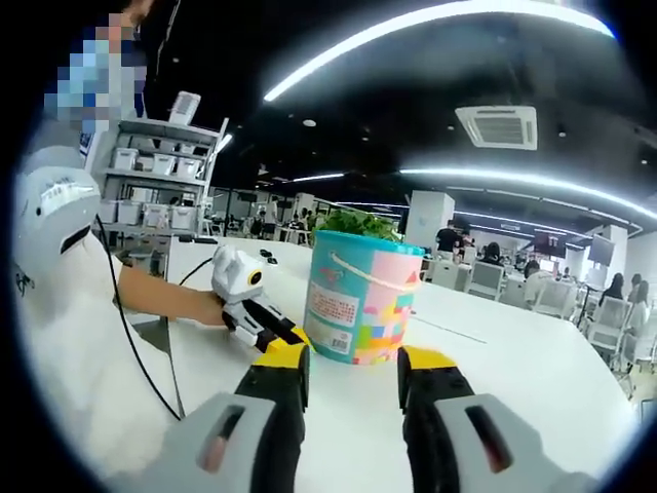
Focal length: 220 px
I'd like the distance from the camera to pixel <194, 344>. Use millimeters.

257 millimeters

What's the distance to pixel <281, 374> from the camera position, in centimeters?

8 centimeters

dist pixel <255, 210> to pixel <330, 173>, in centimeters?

254 centimeters

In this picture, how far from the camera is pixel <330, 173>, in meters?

5.57 meters

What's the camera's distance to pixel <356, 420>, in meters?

0.19 meters

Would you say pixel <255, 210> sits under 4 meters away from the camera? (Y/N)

N

